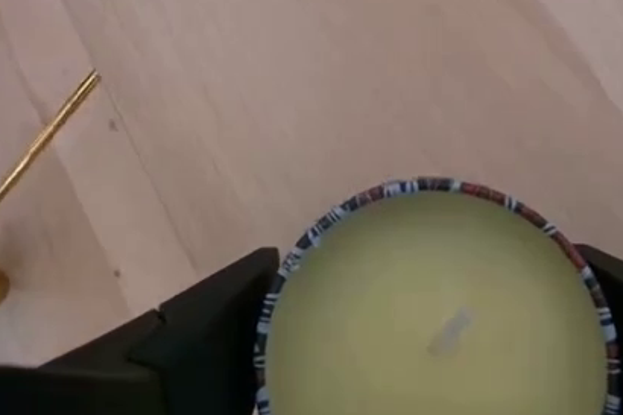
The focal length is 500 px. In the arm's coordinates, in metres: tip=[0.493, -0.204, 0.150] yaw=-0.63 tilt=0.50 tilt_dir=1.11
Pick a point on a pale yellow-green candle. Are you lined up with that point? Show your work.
Pale yellow-green candle: pixel (438, 324)
Spot straight below the gripper: (418, 267)
Error right in the picture ≈ 0.003 m
Error up in the picture ≈ -0.011 m
Picture right, in the arm's axes = (cos(yaw), sin(yaw)) = (cos(-0.63), sin(-0.63)) = (0.808, -0.589)
Picture up, in the arm's axes = (-sin(yaw), cos(yaw)) = (0.589, 0.808)
Move = error right × picture right + error up × picture up = 0.003 × (0.808, -0.589) + (-0.011) × (0.589, 0.808) = (-0.004, -0.011) m
New position = tip + move = (0.493, -0.204) + (-0.004, -0.011) = (0.489, -0.215) m
Distance to move = √((-0.004)² + (-0.011)²) = 0.012 m
Lined up (within 0.02 m)? 0.012 < 0.02, so yes
